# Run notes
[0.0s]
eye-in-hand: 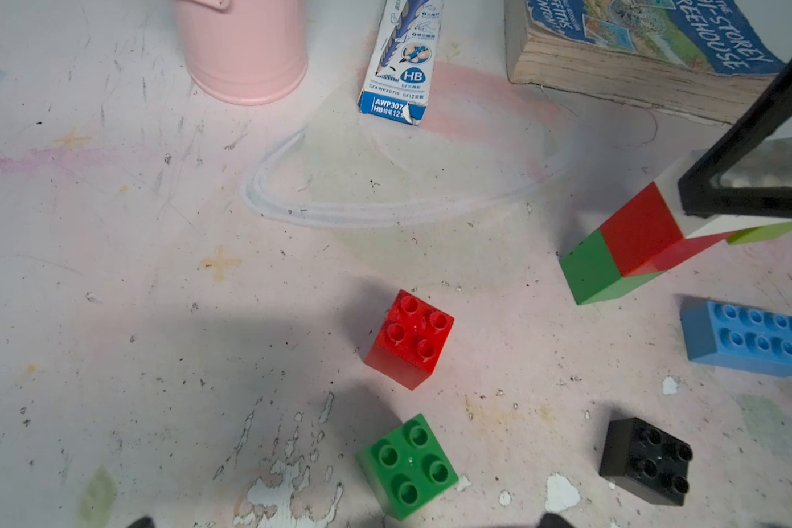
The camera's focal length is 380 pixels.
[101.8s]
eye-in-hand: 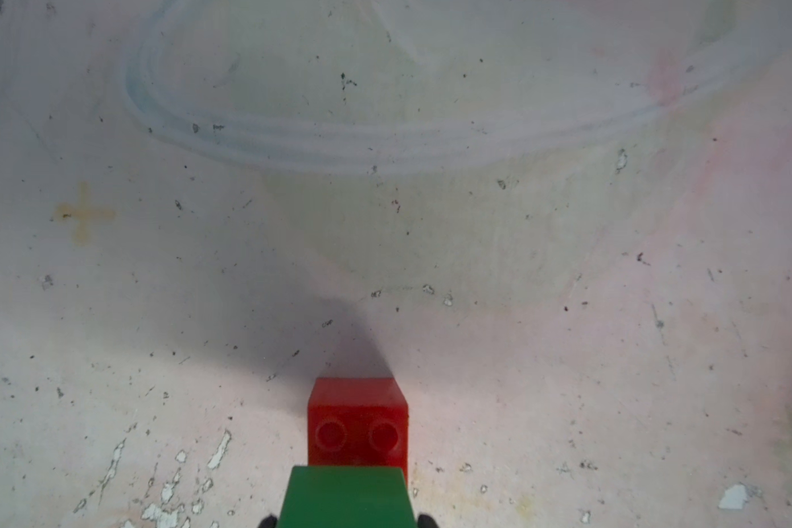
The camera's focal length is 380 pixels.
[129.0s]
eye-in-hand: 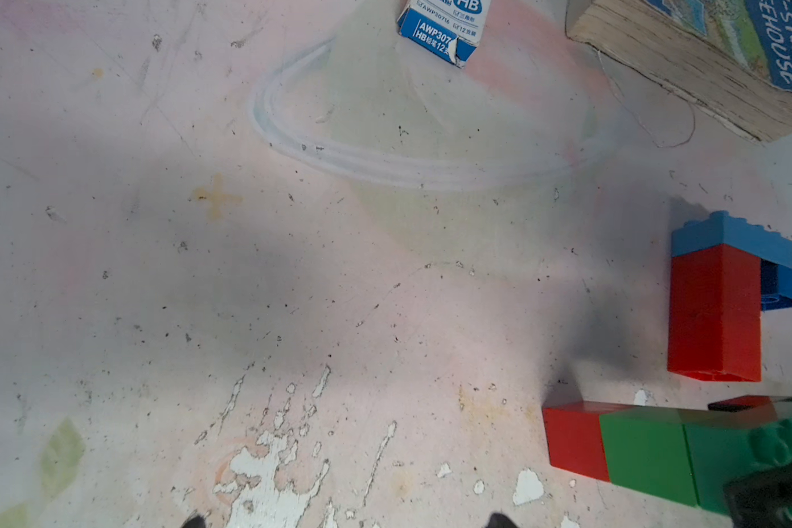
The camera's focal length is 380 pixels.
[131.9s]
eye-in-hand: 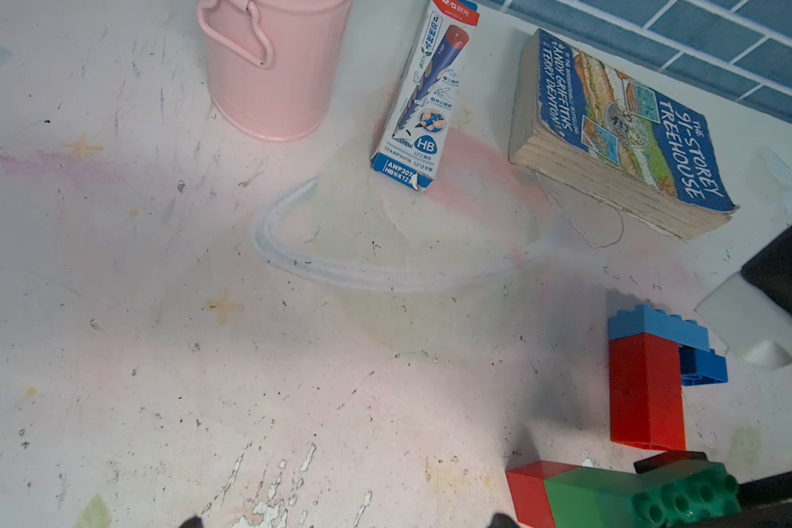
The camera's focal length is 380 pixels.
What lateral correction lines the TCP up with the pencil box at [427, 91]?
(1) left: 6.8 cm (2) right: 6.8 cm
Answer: 2
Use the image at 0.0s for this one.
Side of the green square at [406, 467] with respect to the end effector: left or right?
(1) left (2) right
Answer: 2
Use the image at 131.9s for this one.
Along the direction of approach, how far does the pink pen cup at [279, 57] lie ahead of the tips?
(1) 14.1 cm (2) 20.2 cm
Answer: 2
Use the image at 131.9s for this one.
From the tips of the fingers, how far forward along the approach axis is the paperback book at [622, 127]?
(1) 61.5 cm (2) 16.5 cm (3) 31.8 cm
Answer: 3
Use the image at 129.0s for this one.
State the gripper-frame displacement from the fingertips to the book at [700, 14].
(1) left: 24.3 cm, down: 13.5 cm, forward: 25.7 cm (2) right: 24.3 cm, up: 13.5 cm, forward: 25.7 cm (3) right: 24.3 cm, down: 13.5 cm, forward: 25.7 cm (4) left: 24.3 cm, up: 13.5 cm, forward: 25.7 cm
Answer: 2
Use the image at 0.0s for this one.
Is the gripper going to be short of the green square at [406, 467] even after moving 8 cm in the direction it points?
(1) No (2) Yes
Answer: 1
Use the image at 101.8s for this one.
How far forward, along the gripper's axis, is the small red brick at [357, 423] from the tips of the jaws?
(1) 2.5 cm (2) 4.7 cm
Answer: 1
